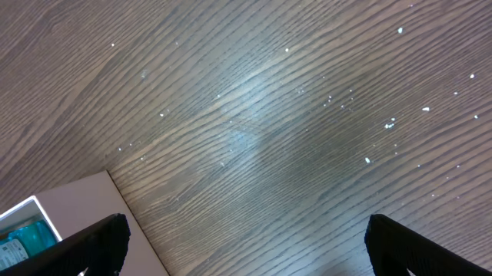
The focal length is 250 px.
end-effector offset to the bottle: 11.4 in left, 7.6 in down and 6.8 in forward.
